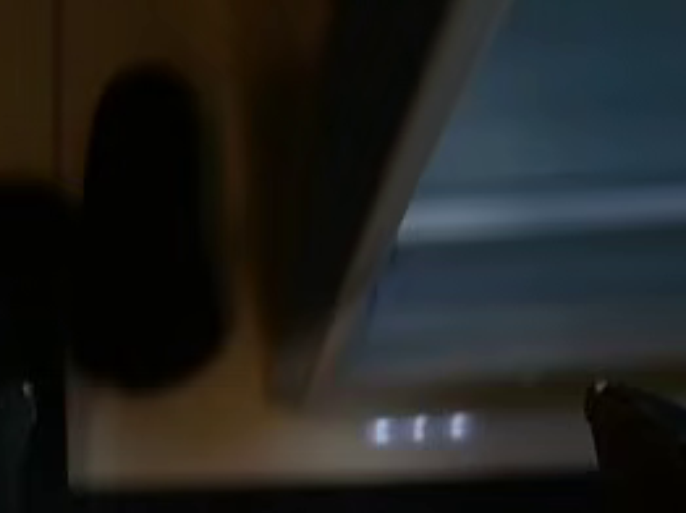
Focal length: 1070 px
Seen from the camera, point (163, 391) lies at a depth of 65.0 centimetres.
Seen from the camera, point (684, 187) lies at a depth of 40.7 centimetres.
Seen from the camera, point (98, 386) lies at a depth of 64.9 centimetres.
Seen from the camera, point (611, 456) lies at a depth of 10.9 centimetres.
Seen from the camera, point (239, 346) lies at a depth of 66.1 centimetres.
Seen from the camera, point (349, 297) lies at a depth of 39.3 centimetres.
